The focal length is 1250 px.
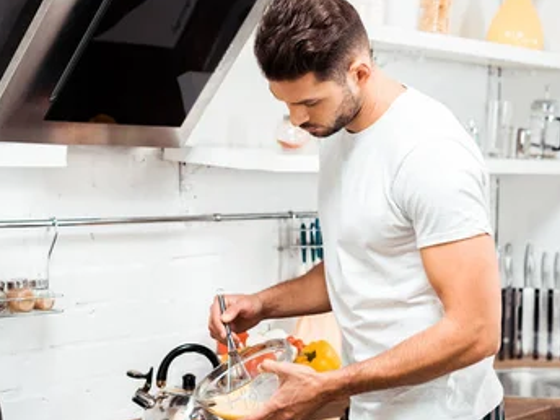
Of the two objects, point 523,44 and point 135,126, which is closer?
point 135,126

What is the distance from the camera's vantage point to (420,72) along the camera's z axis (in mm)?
3751

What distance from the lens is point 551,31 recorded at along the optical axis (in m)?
4.01

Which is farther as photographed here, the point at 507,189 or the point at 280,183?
the point at 507,189

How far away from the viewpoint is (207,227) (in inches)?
121

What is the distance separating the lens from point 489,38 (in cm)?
382

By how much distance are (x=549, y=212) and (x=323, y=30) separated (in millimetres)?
2111

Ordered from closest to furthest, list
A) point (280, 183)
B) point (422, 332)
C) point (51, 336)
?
point (422, 332)
point (51, 336)
point (280, 183)

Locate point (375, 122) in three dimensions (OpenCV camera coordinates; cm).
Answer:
(17, -15, 221)

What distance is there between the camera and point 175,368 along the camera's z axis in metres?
3.00

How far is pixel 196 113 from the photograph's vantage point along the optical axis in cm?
280

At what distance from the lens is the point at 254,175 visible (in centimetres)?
321

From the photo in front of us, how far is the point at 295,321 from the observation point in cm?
328

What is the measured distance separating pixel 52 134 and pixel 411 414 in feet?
3.06

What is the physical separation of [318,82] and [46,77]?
629mm

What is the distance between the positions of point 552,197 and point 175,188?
4.95ft

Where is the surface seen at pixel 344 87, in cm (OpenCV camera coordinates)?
(11, -21, 212)

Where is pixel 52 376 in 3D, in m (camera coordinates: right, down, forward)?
(-0.49, 0.36, 2.70)

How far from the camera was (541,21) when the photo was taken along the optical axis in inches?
159

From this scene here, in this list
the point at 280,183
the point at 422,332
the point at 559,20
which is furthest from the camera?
the point at 559,20

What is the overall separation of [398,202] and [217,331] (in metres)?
0.53

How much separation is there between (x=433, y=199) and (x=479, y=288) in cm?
17
